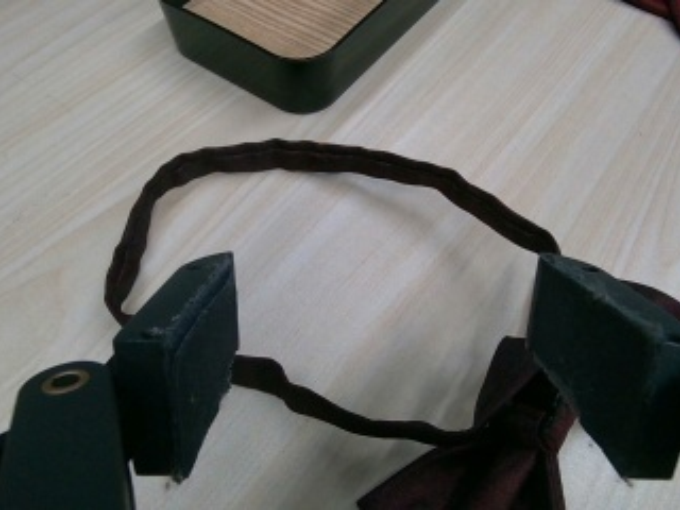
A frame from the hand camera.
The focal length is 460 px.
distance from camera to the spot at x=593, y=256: 18.0 cm.
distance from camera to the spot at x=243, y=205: 19.0 cm.
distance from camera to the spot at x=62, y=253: 17.8 cm.
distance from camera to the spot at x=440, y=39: 24.0 cm.
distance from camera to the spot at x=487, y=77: 22.7 cm.
